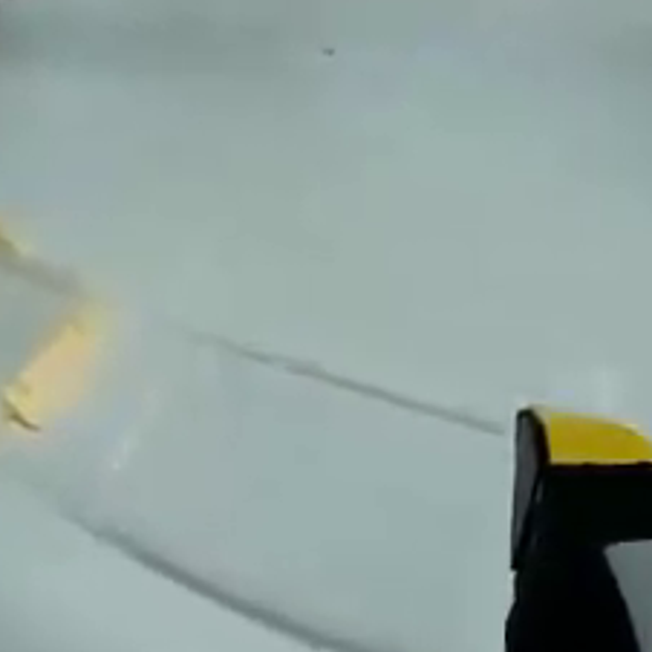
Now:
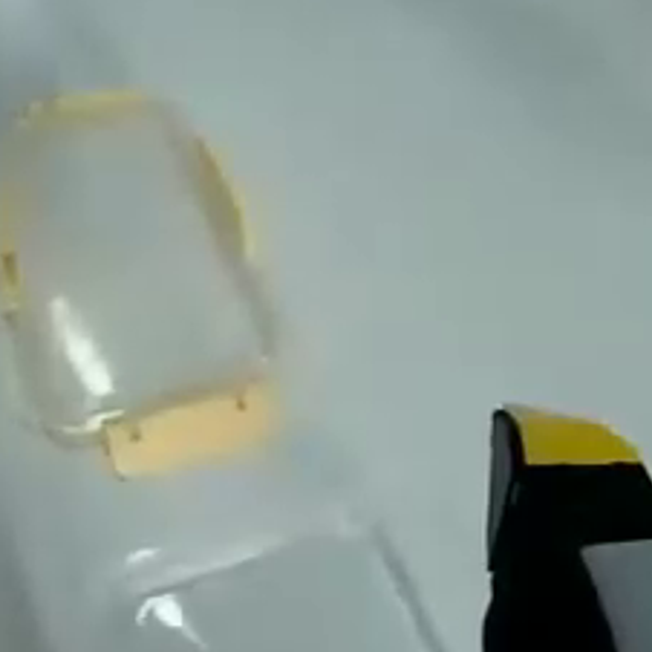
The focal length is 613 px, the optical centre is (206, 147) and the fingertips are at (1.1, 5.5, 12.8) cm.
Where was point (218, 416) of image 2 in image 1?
[70, 344]
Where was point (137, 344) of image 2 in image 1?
out of view
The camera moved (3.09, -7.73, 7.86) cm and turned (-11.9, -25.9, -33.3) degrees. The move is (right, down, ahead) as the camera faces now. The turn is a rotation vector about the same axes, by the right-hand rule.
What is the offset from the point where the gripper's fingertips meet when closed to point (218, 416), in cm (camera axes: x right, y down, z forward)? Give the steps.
Match in image 1: (70, 344)
Lens distortion: noticeable, but triangulation still works here
Corrected for the turn = (70, 344) rotated by (11.9, 25.9, 33.3) degrees = (291, 189)
Parallax in y = 189 - 416 = -227 px
Pixels from centre = 189 - 147 = 42 px
Depth = (focal length * move down - pixels from centre * move ahead) / parallax = (613 * (-7.73) - 42 * 7.86) / (-227) = (-4738.49 - 330.12) / (-227) = -5068.61 / (-227) = 22.3 cm
Right of the camera: about 0.5 cm
Down from the camera: about 10.5 cm
Offset = (right, down, depth) - fingertips = (0.5, 10.5, 22.3) - (1.1, 5.5, 12.8) = (-0.6, 5.0, 9.5) cm
Would closing now pinch that exact spot? no
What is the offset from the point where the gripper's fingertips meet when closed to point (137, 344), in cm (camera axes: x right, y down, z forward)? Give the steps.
Match in image 1: out of view, so can't triangulate
Estimated depth: about 23.8 cm
Right of the camera: about -2.8 cm
Down from the camera: about 8.0 cm
Offset = (right, down, depth) - fingertips = (-2.8, 8.0, 23.8) - (1.1, 5.5, 12.8) = (-3.9, 2.5, 11.0) cm
Would closing now pinch that exact spot? no
